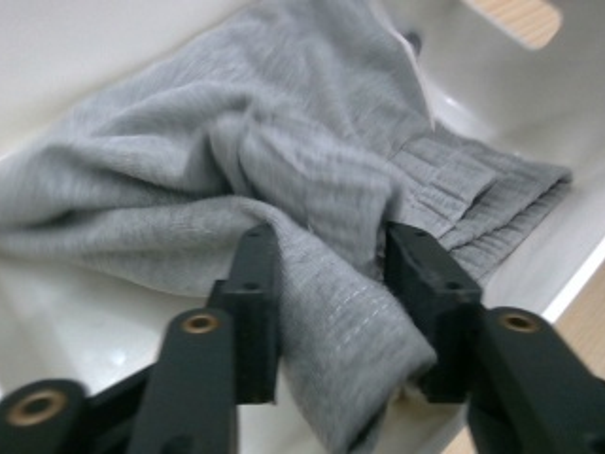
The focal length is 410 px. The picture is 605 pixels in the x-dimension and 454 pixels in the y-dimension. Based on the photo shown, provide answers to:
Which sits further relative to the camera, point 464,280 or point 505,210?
point 505,210

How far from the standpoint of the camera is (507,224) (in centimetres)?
16.6

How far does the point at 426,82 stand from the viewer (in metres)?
0.259

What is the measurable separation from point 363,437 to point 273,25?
0.195 m

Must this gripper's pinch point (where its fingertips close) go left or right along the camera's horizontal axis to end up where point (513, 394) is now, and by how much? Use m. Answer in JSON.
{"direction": "right", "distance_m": 0.019}

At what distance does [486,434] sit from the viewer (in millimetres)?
67

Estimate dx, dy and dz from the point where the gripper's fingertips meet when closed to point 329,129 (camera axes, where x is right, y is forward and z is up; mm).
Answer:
(3, 70, 51)

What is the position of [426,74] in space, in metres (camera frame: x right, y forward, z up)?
(0.079, 0.260, 0.097)

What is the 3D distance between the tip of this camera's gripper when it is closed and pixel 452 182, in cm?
8.3

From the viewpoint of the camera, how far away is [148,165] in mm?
136

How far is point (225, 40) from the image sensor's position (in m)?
0.204

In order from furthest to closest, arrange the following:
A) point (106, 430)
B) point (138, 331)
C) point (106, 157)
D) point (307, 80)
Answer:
point (307, 80) > point (138, 331) > point (106, 157) > point (106, 430)

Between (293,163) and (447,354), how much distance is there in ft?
0.200

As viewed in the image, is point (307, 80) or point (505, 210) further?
point (307, 80)

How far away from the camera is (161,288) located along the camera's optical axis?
0.461 ft

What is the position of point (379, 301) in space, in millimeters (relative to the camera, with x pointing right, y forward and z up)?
(15, 82, -15)

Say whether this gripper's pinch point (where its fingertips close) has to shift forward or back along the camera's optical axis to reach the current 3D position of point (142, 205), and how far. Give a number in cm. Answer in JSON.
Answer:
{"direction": "forward", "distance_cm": 2.8}

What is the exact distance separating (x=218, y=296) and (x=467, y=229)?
118 millimetres

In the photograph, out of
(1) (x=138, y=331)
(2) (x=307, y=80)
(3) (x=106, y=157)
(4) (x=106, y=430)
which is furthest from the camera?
(2) (x=307, y=80)

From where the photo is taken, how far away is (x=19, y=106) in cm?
17.8

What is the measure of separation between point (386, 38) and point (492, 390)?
0.186 meters

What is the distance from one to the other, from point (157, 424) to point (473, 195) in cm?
15.0

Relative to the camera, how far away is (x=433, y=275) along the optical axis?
0.079m

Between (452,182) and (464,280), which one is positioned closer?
(464,280)

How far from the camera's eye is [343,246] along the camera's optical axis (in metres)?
0.100

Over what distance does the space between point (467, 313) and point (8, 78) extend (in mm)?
195

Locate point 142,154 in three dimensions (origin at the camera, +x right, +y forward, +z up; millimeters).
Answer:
(-54, 139, 25)
